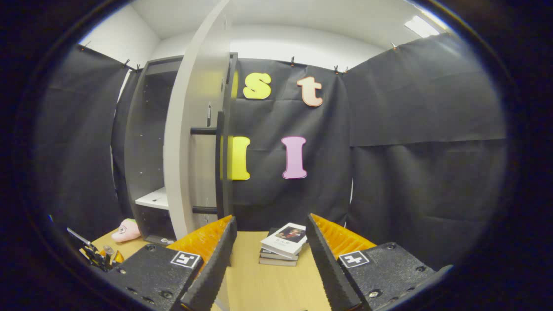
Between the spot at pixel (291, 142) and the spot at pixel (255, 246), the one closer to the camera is the spot at pixel (255, 246).
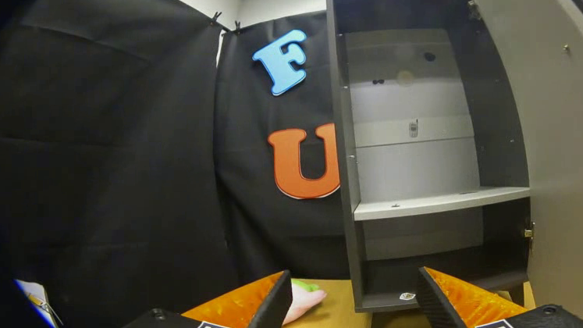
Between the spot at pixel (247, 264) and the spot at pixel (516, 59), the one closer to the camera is the spot at pixel (516, 59).
